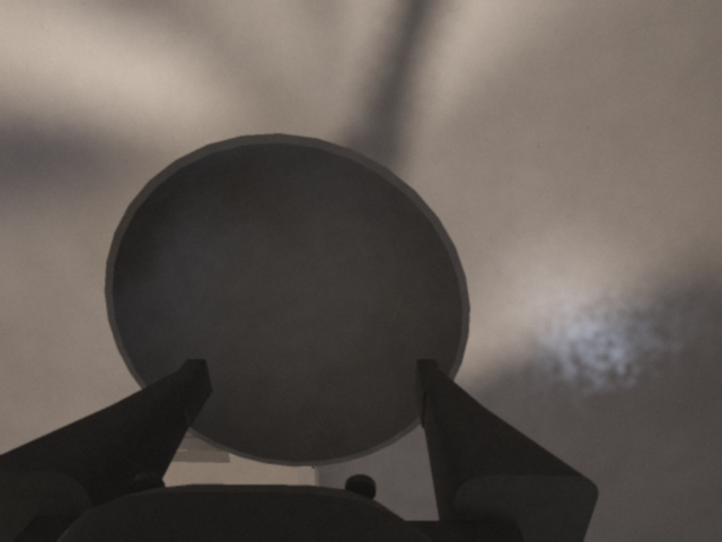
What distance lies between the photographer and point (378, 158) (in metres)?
0.15

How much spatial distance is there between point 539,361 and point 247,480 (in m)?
0.18

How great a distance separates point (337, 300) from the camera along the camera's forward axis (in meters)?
0.17

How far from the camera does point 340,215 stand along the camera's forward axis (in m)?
0.15

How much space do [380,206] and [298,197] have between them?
0.122 feet

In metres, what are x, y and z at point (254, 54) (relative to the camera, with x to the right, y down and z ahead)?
(-0.044, -0.089, 0.141)

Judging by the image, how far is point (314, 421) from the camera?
0.17 metres

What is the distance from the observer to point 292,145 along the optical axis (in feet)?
0.38

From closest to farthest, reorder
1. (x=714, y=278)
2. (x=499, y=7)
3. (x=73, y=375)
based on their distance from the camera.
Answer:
(x=499, y=7) < (x=714, y=278) < (x=73, y=375)

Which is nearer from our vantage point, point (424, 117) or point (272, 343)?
point (424, 117)

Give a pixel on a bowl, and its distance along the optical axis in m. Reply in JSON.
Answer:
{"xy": [288, 295], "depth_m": 0.170}

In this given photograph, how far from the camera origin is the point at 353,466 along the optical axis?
0.690 feet

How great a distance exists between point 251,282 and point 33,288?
0.12 metres

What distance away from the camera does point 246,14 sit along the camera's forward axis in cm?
13.6

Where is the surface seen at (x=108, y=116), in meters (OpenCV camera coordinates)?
(-0.111, -0.068, 0.150)

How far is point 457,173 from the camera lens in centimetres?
15.4

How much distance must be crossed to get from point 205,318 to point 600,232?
0.19 metres

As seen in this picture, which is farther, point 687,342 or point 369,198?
point 687,342
